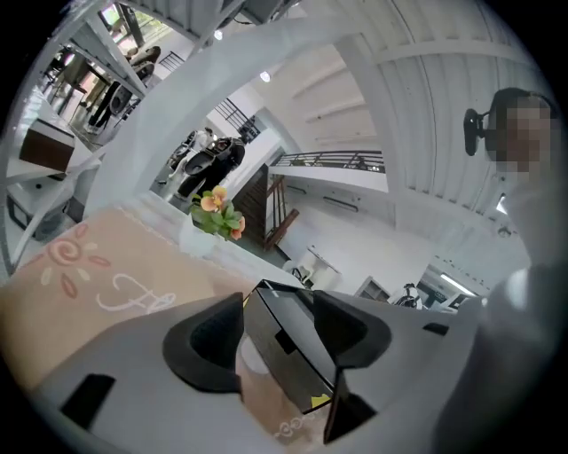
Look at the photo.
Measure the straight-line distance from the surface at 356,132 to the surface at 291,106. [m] 3.04
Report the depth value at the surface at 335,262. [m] 3.16
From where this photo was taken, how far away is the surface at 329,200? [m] 3.78
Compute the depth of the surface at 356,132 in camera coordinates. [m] 3.43
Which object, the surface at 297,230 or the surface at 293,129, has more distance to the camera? surface at 293,129
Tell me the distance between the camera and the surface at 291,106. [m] 4.52
